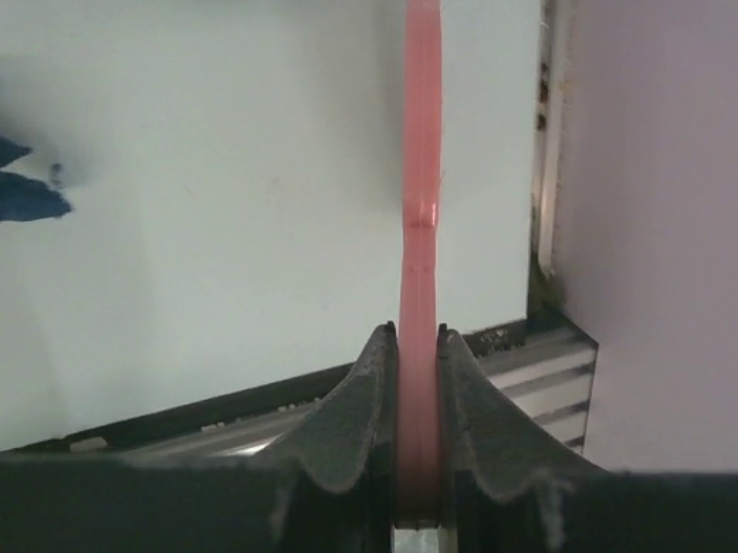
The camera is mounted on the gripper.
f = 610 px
Prompt: is the spot at pixel (20,12) more distant from the lens than the spot at pixel (203,348)
(A) Yes
(B) No
Response: (B)

Prompt: Tell me the distance from the viewpoint to the spot at pixel (0,165).
(A) 182 centimeters
(B) 90 centimeters
(C) 22 centimeters
(D) 44 centimeters
Response: (C)

Prompt: Need depth of the spot at pixel (337,301) from the camera.
(A) 57 centimeters
(B) 30 centimeters
(C) 16 centimeters
(D) 8 centimeters
Response: (B)

Prompt: Which would the camera see as farther away: the spot at pixel (36,275) or the spot at pixel (366,261)?
(A) the spot at pixel (366,261)
(B) the spot at pixel (36,275)
Response: (A)

Prompt: Please report the distance between the lens and the spot at pixel (233,115).
(A) 6 centimeters
(B) 25 centimeters
(C) 13 centimeters
(D) 48 centimeters
Response: (B)

Prompt: If I drew a straight line from the spot at pixel (203,348) to the spot at pixel (337,301), how long would it be?
(A) 6 centimeters
(B) 4 centimeters
Response: (A)

